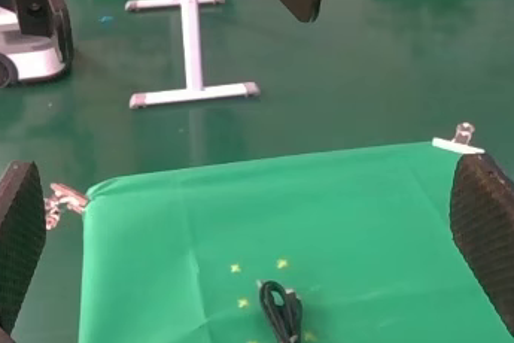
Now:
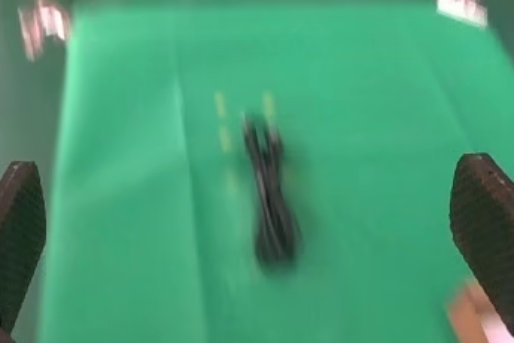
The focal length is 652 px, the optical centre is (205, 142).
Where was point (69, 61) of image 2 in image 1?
[86, 235]
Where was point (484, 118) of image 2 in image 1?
hidden
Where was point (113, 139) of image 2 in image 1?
[132, 308]
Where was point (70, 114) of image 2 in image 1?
[89, 285]
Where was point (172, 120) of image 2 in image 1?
[188, 282]
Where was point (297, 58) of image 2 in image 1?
[305, 206]
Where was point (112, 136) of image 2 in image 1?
[131, 305]
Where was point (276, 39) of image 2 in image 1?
[283, 188]
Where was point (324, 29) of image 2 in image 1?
[329, 173]
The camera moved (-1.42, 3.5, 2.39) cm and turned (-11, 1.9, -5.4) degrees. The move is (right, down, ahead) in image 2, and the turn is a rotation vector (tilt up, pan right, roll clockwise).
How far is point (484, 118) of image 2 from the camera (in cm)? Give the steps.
Same point in image 1: hidden, so can't triangulate
Estimated depth ~ 75.3 cm
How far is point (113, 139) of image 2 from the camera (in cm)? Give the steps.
Same point in image 1: (132, 308)
Lens distortion: small
With the camera's turn undone = (132, 308) rotated by (11, -1.9, 5.4) degrees = (103, 172)
Parallax in y = 172 - 139 = 33 px
Pixels from centre = 172 - 142 = 30 px
Depth = (focal length * move down - pixels from centre * move ahead) / parallax = (652 * 3.5 - 30 * 2.39) / 33 = (2282 - 71.7) / 33 = 2210.3 / 33 = 67.0 cm
